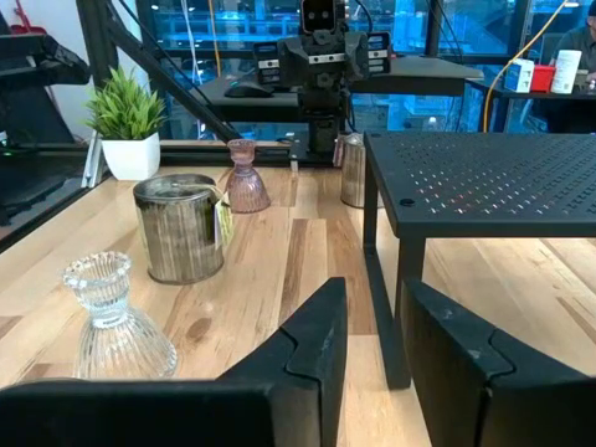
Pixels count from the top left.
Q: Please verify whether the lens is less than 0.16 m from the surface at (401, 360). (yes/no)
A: no
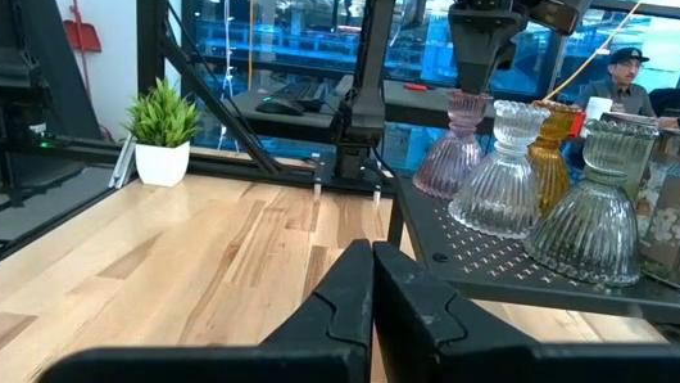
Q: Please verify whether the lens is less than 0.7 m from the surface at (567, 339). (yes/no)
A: yes
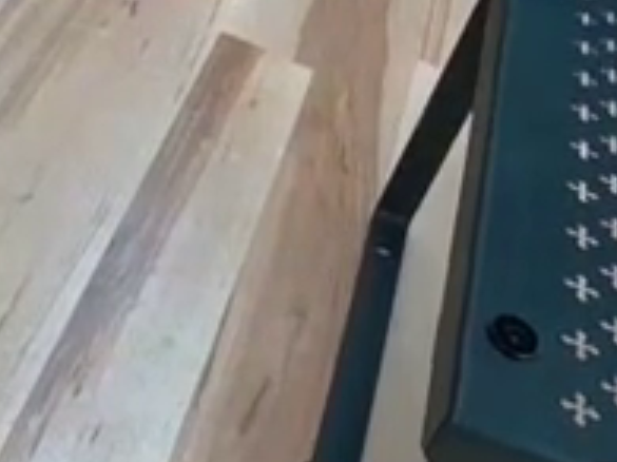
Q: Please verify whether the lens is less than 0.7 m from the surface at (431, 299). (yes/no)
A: yes
